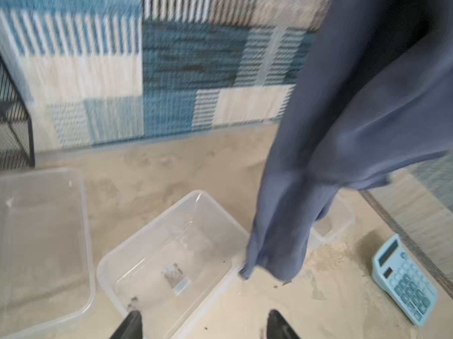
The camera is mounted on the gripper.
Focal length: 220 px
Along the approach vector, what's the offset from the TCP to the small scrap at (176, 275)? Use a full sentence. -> Along where the gripper points, the separation between its tips and the small scrap at (176, 275) is 24.0 cm.
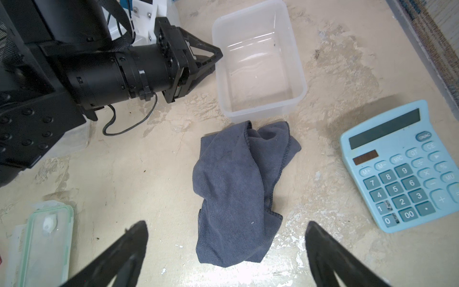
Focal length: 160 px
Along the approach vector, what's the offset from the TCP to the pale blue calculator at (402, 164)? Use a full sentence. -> Along where the gripper points, the separation between its tips and the pale blue calculator at (402, 164) is 14.0 cm.
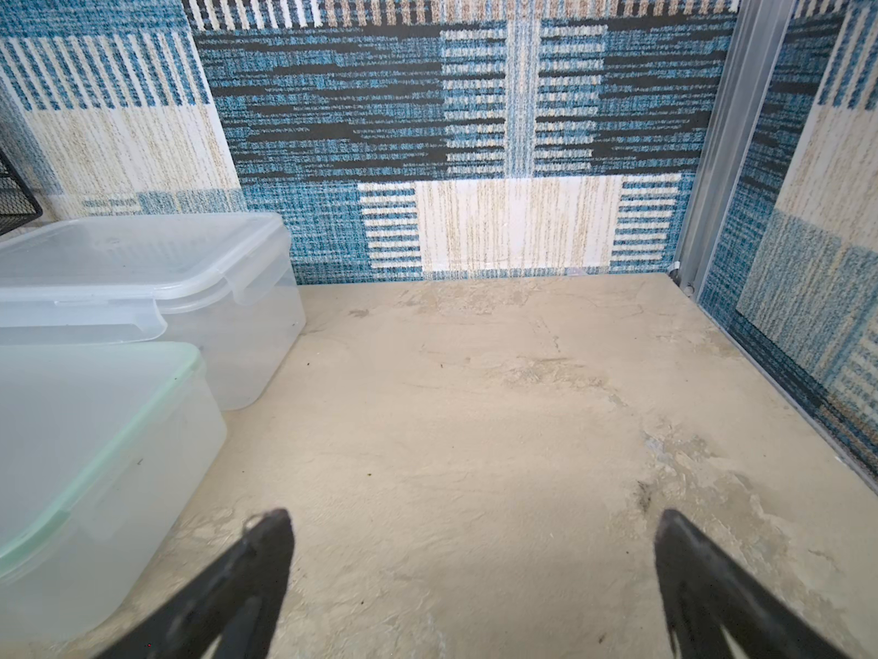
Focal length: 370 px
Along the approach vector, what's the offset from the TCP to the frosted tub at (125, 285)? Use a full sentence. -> Along where the gripper points, the separation between its tips and the frosted tub at (125, 285) is 16.0 cm.
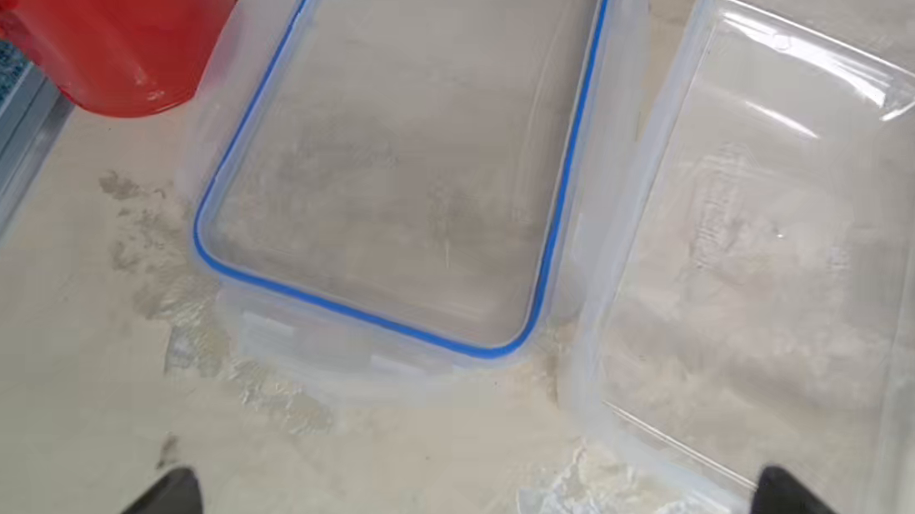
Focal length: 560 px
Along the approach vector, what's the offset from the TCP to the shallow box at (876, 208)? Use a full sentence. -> Along where the gripper points, the separation between its tips and the shallow box at (876, 208) is 16.0 cm.
